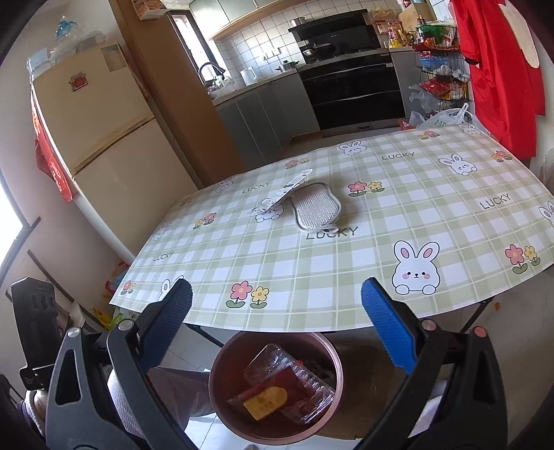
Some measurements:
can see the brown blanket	No
green-checked bunny tablecloth pixel	(346, 263)
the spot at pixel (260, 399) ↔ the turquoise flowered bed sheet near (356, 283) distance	Can't see any turquoise flowered bed sheet
measured depth of the spot at pixel (147, 88)	71.3 cm
